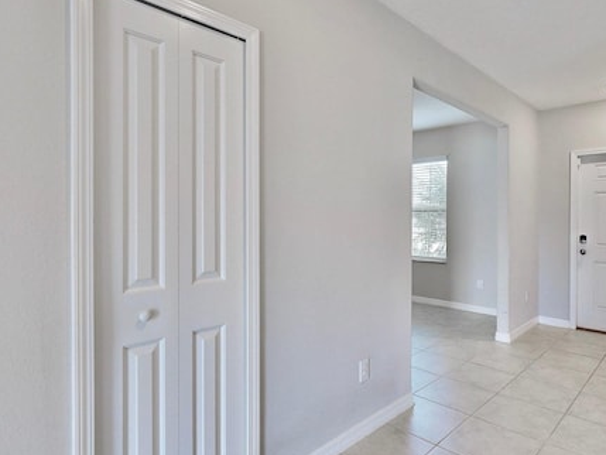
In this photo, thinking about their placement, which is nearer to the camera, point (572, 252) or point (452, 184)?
point (572, 252)

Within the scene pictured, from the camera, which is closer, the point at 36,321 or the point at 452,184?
the point at 36,321

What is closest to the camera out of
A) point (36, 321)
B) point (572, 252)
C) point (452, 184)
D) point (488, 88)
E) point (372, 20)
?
point (36, 321)

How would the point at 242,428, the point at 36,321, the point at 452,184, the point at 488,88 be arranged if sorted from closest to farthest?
the point at 36,321, the point at 242,428, the point at 488,88, the point at 452,184

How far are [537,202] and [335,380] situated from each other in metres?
3.59

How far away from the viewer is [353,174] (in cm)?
227

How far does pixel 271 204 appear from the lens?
1897 millimetres

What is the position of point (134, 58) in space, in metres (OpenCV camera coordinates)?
(-0.57, -0.58, 1.49)

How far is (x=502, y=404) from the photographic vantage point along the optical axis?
2.68m

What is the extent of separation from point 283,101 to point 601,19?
2.14 m

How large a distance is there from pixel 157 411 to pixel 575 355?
3591 millimetres

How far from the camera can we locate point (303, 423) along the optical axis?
6.75 feet

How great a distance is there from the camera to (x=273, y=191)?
1898 millimetres

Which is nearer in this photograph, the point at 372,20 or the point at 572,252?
the point at 372,20

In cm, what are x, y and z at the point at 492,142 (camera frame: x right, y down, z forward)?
(242, -109, 502)

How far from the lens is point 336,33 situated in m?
2.15

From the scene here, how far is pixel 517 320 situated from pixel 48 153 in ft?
14.0

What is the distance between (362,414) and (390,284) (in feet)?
2.50

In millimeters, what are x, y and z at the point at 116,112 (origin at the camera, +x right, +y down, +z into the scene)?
(-610, -384, 1452)

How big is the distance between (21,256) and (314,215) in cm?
117

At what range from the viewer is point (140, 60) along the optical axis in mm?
1499

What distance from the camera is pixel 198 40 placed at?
164cm

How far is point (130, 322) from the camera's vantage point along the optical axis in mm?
1505
